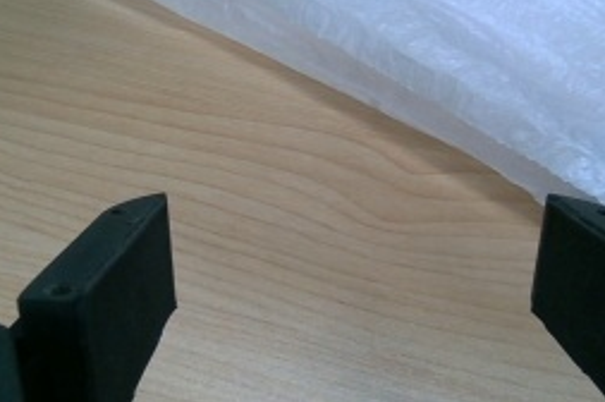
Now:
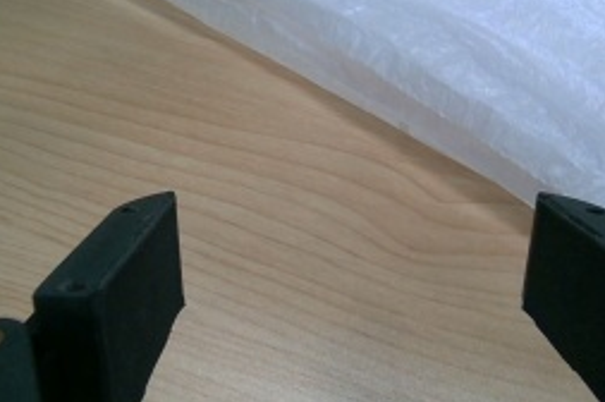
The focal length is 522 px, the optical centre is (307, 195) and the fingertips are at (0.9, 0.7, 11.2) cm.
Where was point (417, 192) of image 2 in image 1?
[388, 166]
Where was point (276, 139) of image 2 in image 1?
[250, 123]
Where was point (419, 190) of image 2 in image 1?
[391, 163]
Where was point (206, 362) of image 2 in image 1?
[188, 336]
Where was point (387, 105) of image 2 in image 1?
[358, 83]
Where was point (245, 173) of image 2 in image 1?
[220, 156]
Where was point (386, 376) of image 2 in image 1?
[364, 340]
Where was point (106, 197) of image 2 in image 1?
[86, 186]
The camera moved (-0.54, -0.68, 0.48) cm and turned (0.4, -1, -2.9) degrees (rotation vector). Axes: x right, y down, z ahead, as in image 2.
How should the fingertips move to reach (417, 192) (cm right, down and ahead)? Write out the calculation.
Same point in image 1: (388, 166)
Lens distortion: small
Corrected for the turn = (388, 166) rotated by (-0.4, 1, 2.9) degrees = (399, 174)
Disparity in x = 399 - 417 = -18 px
Pixels from centre = 399 - 307 = 92 px
Depth = (focal length · move right - pixels from centre · move ahead) / disparity = (522 · (-0.54) - 92 · 0.48) / (-18) = (-281.88 - 44.16) / (-18) = -326.04 / (-18) = 18.1 cm
Right of the camera = (x - centre x) · depth / focal length = (417 - 307) · 18.1 / 522 = 3.8 cm
Down from the camera = (y - centre y) · depth / focal length = (192 - 195) · 18.1 / 522 = -0.1 cm
Offset = (right, down, depth) - fingertips = (3.8, -0.1, 18.1) - (0.9, 0.7, 11.2) = (2.9, -0.8, 6.9) cm
Between the fingers? no
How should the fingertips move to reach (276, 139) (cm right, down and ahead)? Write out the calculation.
Same point in image 1: (250, 123)
Lens distortion: small
Corrected for the turn = (250, 123) rotated by (-0.4, 1, 2.9) degrees = (263, 124)
Disparity in y = 124 - 139 = -15 px
Pixels from centre = 124 - 195 = -71 px
Depth = (focal length · move down - pixels from centre · move ahead) / disparity = (522 · (-0.68) - (-71) · 0.48) / (-15) = (-354.96 - (-34.08)) / (-15) = -320.88 / (-15) = 21.4 cm
Right of the camera = (x - centre x) · depth / focal length = (276 - 307) · 21.4 / 522 = -1.3 cm
Down from the camera = (y - centre y) · depth / focal length = (139 - 195) · 21.4 / 522 = -2.3 cm
Offset = (right, down, depth) - fingertips = (-1.3, -2.3, 21.4) - (0.9, 0.7, 11.2) = (-2.2, -3.0, 10.2) cm
Between the fingers? no
